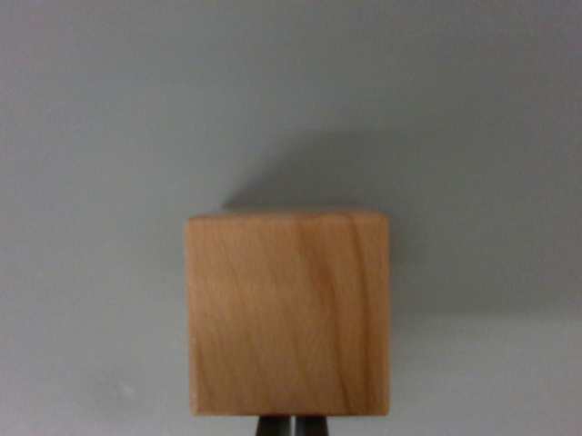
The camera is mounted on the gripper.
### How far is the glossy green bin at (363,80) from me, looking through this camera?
This photo doesn't show any glossy green bin.

